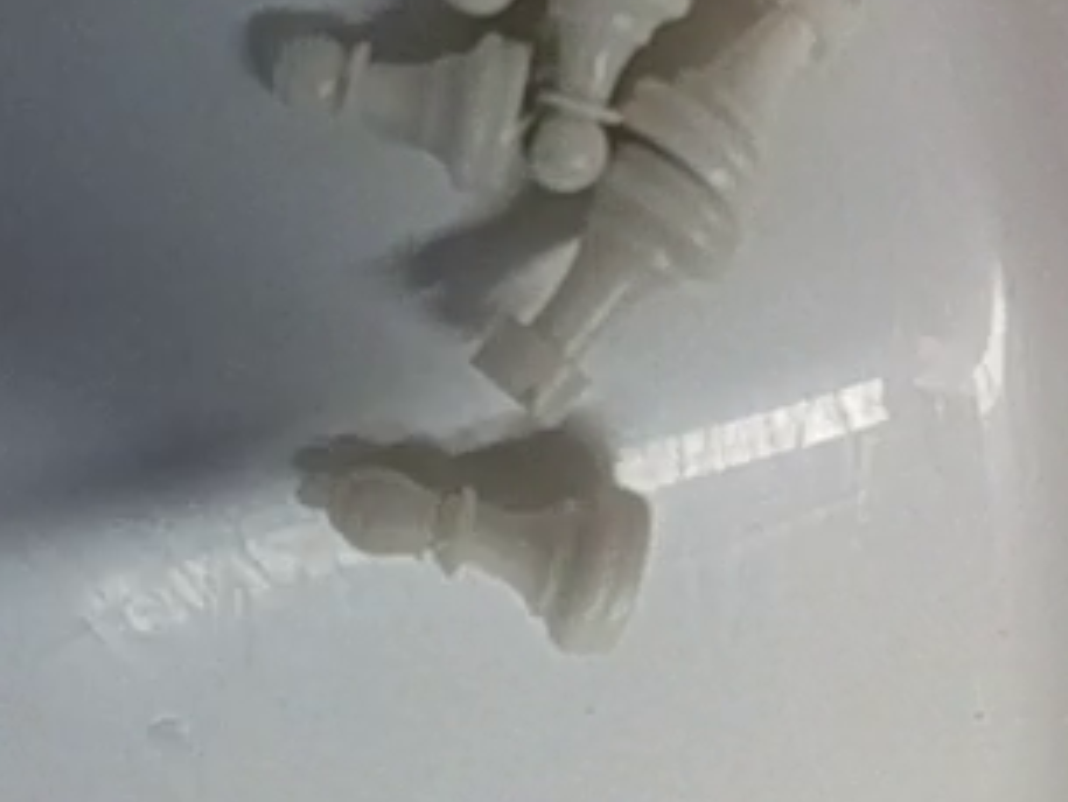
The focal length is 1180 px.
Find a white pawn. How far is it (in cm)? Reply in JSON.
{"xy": [453, 106], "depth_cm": 10.9}
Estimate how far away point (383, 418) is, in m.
0.13
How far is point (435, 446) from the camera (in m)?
0.13
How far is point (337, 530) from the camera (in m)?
0.13
